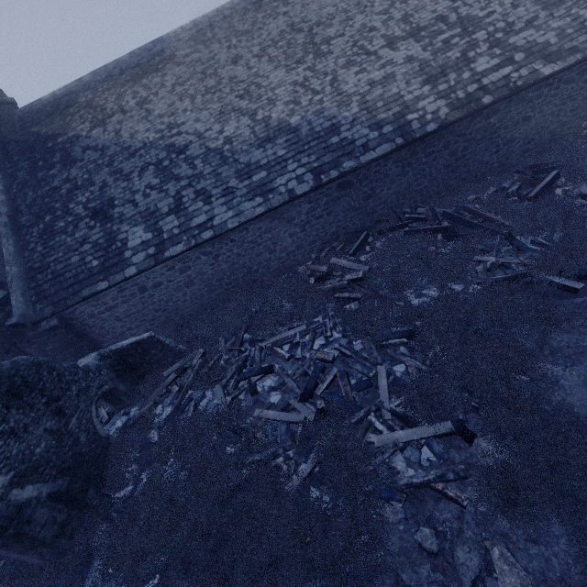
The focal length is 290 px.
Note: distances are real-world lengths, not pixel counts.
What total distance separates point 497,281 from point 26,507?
1137cm

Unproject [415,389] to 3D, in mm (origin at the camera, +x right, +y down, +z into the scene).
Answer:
(2520, 1987, 6086)

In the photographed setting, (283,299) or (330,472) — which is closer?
(330,472)

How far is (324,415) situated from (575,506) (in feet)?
13.4

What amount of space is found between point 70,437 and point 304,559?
20.1 ft

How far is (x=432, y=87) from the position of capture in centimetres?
1022

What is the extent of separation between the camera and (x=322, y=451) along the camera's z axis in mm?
5855

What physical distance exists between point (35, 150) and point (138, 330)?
8434 mm

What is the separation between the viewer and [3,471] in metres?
5.62

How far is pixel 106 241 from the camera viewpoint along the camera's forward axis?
1080cm

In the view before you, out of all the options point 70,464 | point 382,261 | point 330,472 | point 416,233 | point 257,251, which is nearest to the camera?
point 330,472

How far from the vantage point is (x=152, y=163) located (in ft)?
36.5

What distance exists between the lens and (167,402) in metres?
8.91

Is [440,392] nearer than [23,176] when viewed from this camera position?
Yes

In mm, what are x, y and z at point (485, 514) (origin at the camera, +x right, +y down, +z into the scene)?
(2931, 3364, 4477)

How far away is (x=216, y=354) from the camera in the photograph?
31.1ft

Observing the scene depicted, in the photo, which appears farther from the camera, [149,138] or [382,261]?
[149,138]

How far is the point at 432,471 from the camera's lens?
16.3 ft

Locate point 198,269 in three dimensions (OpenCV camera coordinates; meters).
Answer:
(-3.58, -0.92, 11.05)

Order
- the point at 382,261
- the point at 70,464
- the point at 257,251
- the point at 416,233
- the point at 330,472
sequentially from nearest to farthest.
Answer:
the point at 330,472, the point at 70,464, the point at 382,261, the point at 416,233, the point at 257,251

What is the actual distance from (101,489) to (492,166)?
16.3 metres

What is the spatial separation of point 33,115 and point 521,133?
63.8ft

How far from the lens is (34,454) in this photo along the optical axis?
622 centimetres
